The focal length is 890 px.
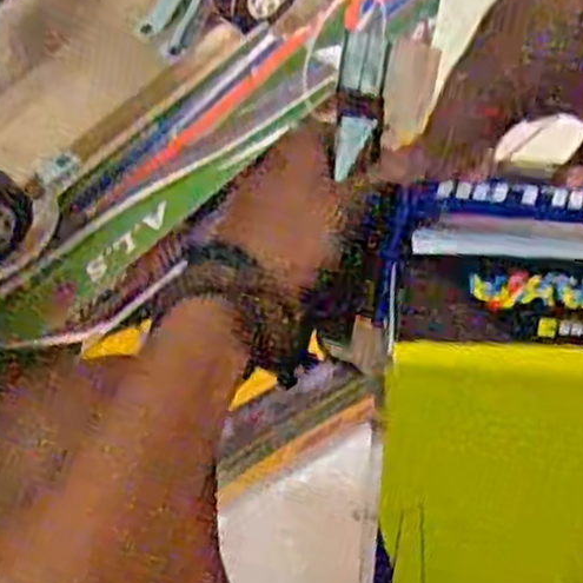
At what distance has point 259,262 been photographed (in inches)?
25.33

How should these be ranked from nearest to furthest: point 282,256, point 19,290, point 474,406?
point 474,406 < point 19,290 < point 282,256

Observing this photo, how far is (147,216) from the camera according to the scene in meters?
0.589

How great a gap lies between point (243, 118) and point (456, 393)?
0.999 ft

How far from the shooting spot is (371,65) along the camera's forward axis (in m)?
0.650

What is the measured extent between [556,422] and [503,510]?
4.7 cm

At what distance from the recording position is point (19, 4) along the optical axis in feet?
1.916

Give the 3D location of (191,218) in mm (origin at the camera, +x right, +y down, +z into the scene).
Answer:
(-67, -46, 612)

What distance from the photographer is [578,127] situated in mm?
420

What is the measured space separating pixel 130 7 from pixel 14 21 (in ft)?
0.258

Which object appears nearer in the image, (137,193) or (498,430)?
(498,430)

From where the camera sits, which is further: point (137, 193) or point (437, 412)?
point (137, 193)

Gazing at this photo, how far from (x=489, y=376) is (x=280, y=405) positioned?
1.092 feet

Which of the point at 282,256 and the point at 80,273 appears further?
the point at 282,256

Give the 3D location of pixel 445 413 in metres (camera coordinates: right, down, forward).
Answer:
(0.061, 0.049, 0.352)

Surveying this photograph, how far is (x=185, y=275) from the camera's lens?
0.622 meters

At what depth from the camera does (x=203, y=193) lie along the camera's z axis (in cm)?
61.0

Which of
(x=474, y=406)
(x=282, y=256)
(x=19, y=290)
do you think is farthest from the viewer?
(x=282, y=256)

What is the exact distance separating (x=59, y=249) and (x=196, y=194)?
0.350 ft

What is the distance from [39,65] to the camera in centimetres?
59.4

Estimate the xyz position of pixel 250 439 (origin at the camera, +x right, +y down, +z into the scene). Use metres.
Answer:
(-0.030, 0.111, 0.656)

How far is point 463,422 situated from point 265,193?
0.315 meters

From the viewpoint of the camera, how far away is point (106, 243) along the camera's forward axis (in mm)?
573
